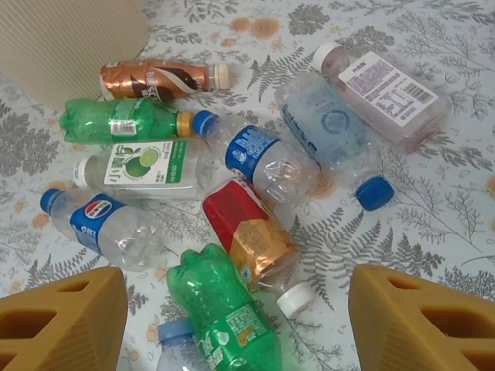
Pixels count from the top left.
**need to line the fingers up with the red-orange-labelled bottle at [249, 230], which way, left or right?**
Right!

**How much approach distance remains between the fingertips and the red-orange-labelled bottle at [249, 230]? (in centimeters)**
About 20.7 centimeters along the axis.

